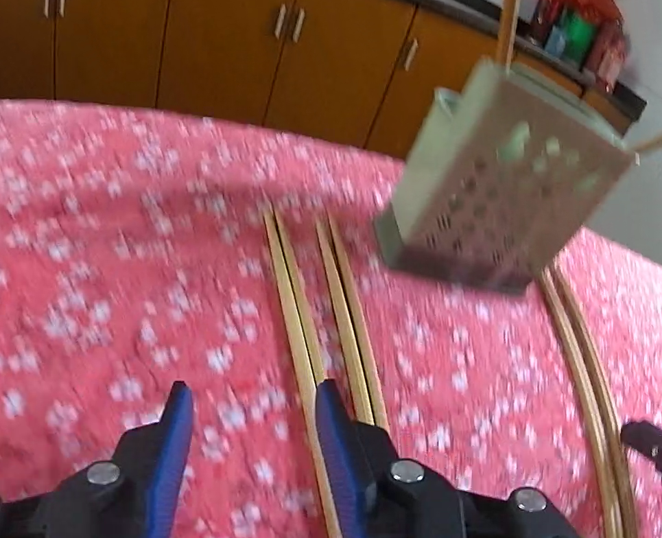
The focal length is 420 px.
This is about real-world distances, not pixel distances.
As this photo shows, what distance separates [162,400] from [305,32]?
1245 mm

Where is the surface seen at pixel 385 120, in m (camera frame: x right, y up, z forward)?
(0.201, 0.507, 1.384)

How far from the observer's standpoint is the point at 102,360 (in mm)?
150

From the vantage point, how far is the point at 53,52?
0.996 metres

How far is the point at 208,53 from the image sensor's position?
1130mm

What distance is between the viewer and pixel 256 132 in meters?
0.322

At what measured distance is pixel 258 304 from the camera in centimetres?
20.1

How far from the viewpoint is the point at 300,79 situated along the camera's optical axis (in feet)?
4.075

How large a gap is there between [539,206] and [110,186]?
256mm

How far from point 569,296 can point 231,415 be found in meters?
0.294

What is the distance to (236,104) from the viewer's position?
1.271 metres

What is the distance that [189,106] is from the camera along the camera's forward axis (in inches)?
49.17

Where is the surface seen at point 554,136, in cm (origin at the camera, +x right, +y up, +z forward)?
(12.0, 6.9, 19.3)

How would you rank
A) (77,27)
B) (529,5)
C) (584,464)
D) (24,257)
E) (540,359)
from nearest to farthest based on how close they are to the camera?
(24,257) < (584,464) < (540,359) < (77,27) < (529,5)

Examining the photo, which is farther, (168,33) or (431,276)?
(168,33)

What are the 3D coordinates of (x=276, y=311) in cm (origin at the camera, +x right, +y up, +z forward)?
(-2.6, -2.1, 20.2)

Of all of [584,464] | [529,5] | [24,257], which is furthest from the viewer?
[529,5]

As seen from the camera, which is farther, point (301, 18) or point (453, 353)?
point (301, 18)

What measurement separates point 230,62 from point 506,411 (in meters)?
1.254

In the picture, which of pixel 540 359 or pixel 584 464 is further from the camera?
pixel 540 359

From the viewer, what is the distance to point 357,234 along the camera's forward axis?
271 millimetres

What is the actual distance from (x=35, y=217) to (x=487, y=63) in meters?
0.244

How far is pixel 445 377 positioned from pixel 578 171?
0.140m
